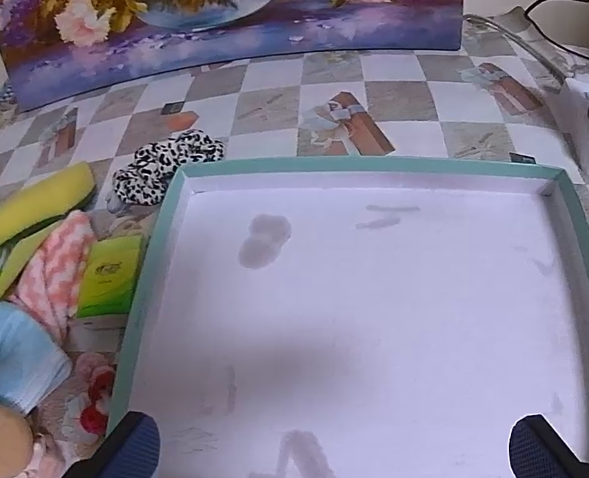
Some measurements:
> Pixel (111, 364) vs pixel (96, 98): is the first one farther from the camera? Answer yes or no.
No.
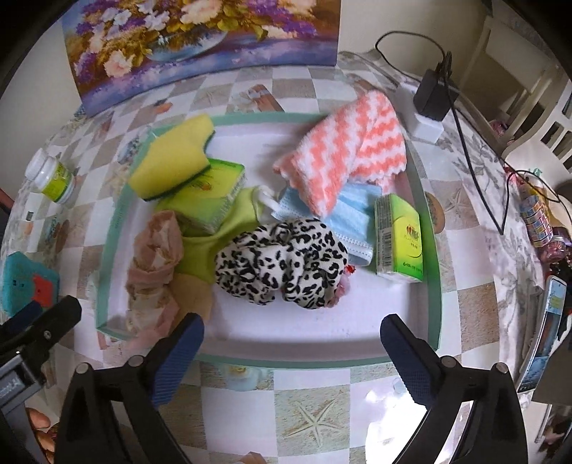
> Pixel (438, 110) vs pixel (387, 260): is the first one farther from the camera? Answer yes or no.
Yes.
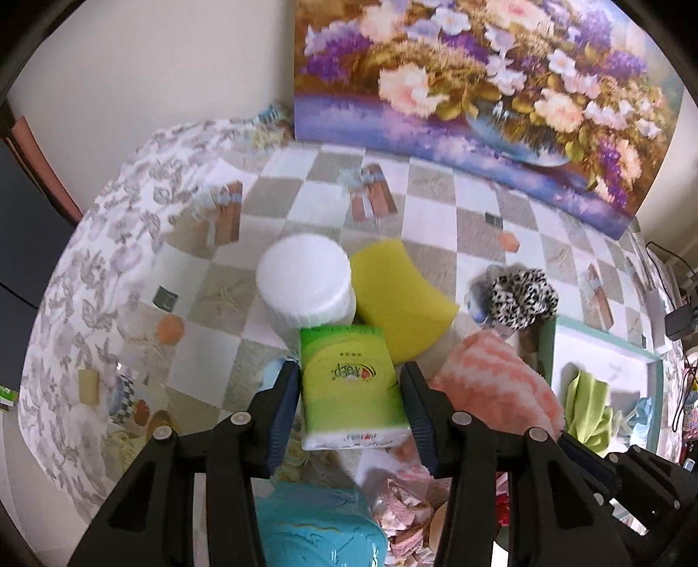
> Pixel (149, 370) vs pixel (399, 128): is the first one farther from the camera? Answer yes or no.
No.
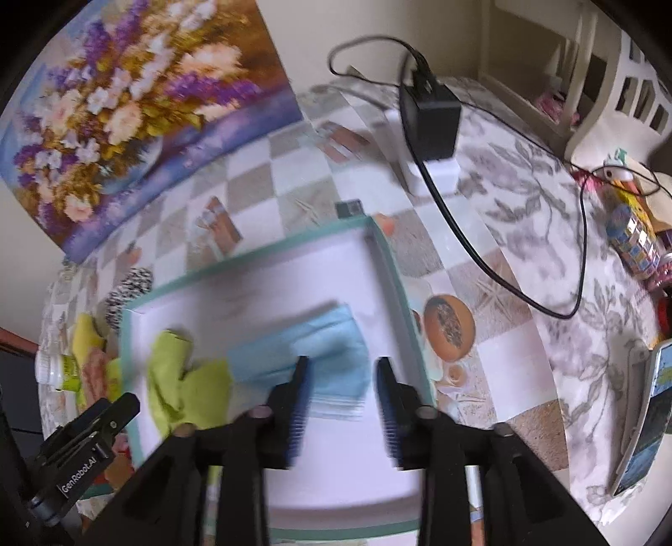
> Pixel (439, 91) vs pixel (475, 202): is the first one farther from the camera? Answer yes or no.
No.
